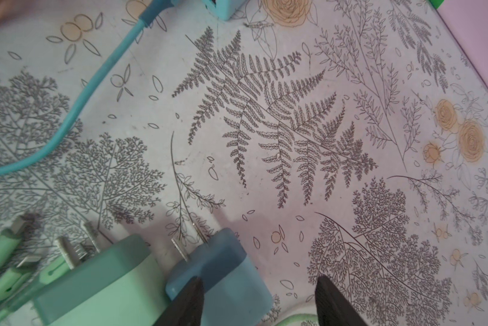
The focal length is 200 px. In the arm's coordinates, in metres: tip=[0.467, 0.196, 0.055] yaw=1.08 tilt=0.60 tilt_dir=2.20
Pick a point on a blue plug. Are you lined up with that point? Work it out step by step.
Blue plug: at (238, 302)
Spot straight below the gripper: (249, 277)
Error right in the picture ≈ -0.006 m
Error up in the picture ≈ -0.012 m
Picture right, in the arm's axes = (cos(yaw), sin(yaw)) = (cos(1.08), sin(1.08)) = (0.471, 0.882)
Picture up, in the arm's axes = (-sin(yaw), cos(yaw)) = (-0.882, 0.471)
Move = error right × picture right + error up × picture up = -0.006 × (0.471, 0.882) + (-0.012) × (-0.882, 0.471) = (0.008, -0.011) m
Goal = tip + move = (0.467, 0.196) + (0.008, -0.011) = (0.475, 0.185) m
Length of the move = √(0.008² + (-0.011)²) = 0.014 m
Lined up (within 0.02 m)? 0.014 < 0.02, so yes
